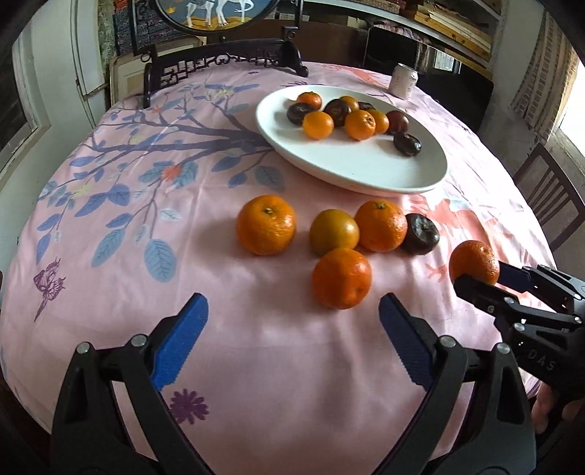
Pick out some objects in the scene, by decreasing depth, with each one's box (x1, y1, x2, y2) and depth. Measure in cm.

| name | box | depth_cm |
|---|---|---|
| white can | [388, 64, 418, 100] | 40.3 |
| dark purple fruit | [324, 99, 351, 128] | 26.4 |
| dark purple fruit | [287, 103, 316, 126] | 26.2 |
| dark purple fruit | [394, 133, 422, 156] | 25.3 |
| white plate | [256, 85, 448, 196] | 24.1 |
| dark purple fruit | [401, 213, 440, 255] | 17.1 |

